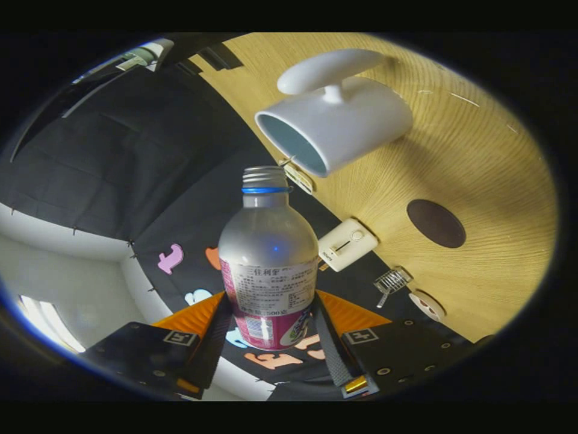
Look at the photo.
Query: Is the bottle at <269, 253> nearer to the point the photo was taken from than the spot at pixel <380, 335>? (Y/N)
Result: N
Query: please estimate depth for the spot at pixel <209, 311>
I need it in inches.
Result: 3.9 inches
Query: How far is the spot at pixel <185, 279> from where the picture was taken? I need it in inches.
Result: 31.2 inches
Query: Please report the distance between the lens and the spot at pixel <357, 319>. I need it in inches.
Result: 3.7 inches
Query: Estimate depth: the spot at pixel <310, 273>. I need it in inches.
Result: 4.4 inches
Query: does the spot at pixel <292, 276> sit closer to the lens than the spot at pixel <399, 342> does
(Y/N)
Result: N
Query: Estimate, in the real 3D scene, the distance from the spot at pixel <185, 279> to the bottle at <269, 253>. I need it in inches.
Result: 35.3 inches
